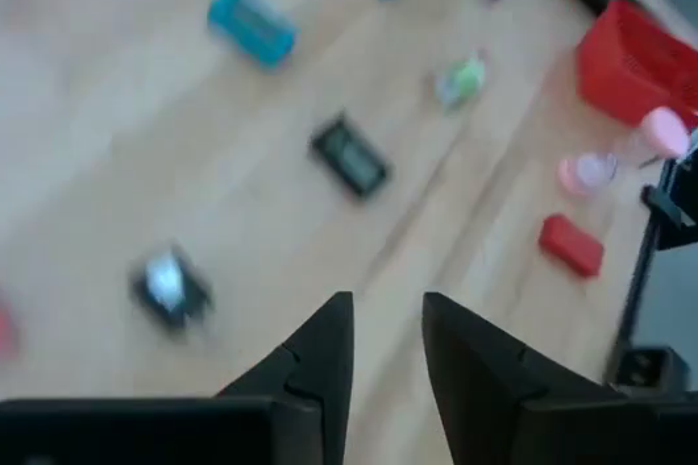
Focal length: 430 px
If this photo were flipped vertically, which side would the red block seen at (573, 245) be on, right or left?
right
If the blue clock seen at (260, 30) were nudged slightly to the left from the camera's view, would the blue clock seen at (260, 30) and the red block seen at (573, 245) end up closer together or further apart?
further apart
Would the red block seen at (573, 245) have a smaller row number than the blue clock seen at (260, 30) in an image array where row 0 is the top?
no
